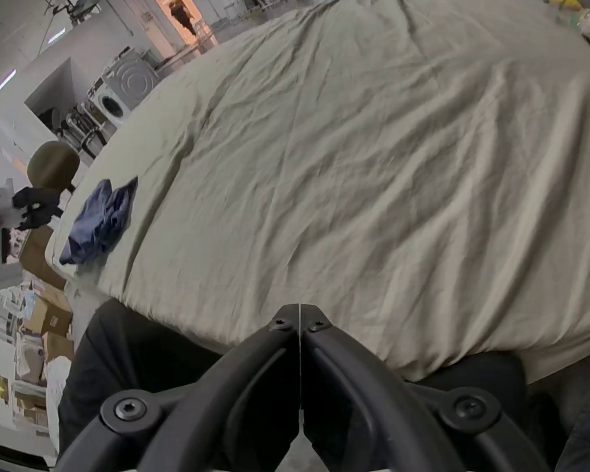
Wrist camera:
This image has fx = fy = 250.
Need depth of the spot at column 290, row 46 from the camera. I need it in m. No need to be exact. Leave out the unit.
0.48
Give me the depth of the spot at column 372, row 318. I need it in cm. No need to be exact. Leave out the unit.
17
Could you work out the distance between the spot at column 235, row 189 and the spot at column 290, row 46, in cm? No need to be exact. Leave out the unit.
44
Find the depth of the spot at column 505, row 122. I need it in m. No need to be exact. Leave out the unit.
0.18
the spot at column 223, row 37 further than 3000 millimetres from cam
Yes
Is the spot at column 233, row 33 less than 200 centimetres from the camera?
No
